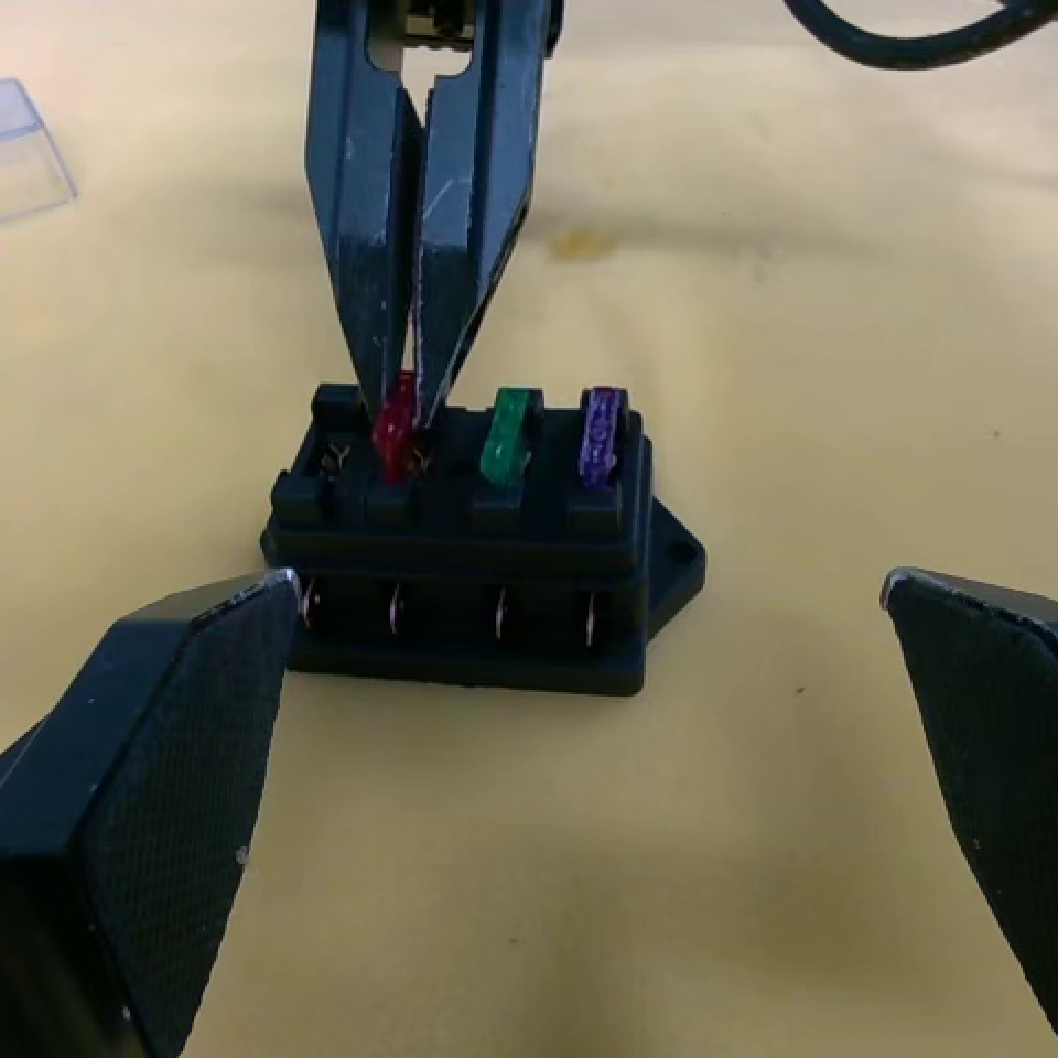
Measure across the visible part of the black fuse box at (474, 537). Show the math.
Actual span ≈ 7.5 cm
Edge pixels: (269, 523), (704, 553)
Apparent span = √((704 − 269)² + (553 − 523)²) = 436 px
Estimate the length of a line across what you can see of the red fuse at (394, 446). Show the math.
Actual span ≈ 1.6 cm
Edge pixels: (394, 384), (394, 481)
Apparent span = 481 − 384 = 97 px
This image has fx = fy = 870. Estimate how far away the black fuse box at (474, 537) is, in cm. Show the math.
Depth = focal length × actual span / apparent span = 870 × 7.5 / 436 = 15.0 cm
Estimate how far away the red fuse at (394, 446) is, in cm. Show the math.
Depth = focal length × actual span / apparent span = 870 × 1.6 / 97 = 14.4 cm
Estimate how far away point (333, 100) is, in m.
0.128
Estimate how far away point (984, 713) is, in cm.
8.2
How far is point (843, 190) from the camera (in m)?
0.238
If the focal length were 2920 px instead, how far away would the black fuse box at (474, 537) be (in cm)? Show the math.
Depth = focal length × actual span / apparent span = 2920 × 7.5 / 436 = 50.2 cm
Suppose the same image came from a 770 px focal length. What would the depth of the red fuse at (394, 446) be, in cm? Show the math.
Depth = focal length × actual span / apparent span = 770 × 1.6 / 97 = 12.7 cm
